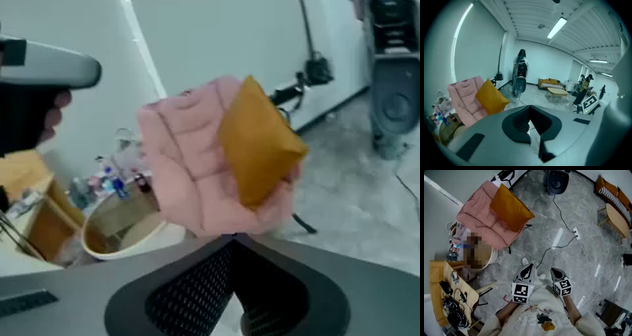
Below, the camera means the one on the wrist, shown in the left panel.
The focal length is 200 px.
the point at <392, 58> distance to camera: 2.4 feet.
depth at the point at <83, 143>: 4.5 feet.
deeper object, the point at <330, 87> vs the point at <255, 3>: The point at <330, 87>.
